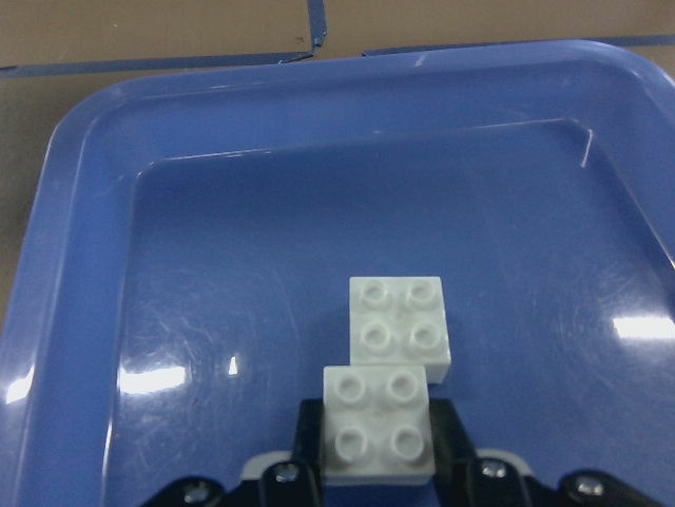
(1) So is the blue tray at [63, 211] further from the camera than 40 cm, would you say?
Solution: no
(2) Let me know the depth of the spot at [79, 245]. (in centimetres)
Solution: ~17.8 cm
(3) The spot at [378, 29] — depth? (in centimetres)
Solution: ~29.2 cm
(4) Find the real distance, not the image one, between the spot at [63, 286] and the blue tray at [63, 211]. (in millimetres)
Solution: ~30 mm
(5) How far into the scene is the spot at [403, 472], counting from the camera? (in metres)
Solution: ~0.136 m
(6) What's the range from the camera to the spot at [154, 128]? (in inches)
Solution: ~8.6 in
